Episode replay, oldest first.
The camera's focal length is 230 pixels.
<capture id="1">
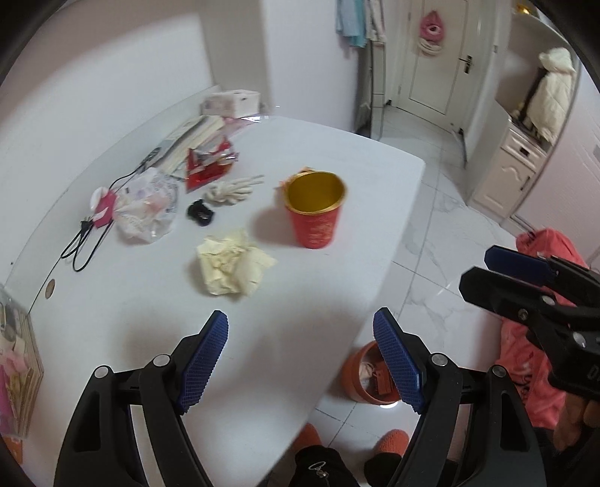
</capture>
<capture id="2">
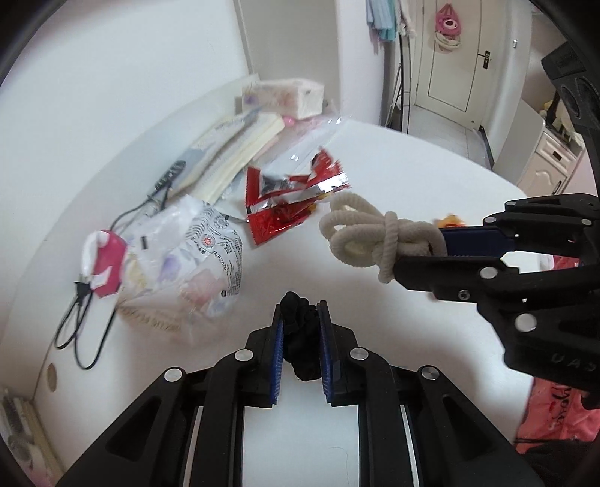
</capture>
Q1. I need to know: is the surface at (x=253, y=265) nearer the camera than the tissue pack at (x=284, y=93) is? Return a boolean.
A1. True

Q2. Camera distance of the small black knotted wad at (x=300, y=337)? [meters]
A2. 0.107 m

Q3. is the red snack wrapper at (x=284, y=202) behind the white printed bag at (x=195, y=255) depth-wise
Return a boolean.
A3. True

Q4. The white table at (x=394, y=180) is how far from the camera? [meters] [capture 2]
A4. 0.283 m

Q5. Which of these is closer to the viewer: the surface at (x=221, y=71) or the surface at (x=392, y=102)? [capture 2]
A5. The surface at (x=221, y=71)

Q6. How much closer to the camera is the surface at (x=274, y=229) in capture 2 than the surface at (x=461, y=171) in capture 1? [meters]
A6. 1.369 m

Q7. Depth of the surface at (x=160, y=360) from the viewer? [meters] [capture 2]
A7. 0.184 m

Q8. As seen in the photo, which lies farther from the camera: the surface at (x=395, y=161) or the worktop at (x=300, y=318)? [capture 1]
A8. The surface at (x=395, y=161)

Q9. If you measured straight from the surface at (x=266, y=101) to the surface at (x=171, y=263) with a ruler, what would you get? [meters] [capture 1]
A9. 0.465 m

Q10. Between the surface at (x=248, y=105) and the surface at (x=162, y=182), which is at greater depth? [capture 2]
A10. The surface at (x=248, y=105)

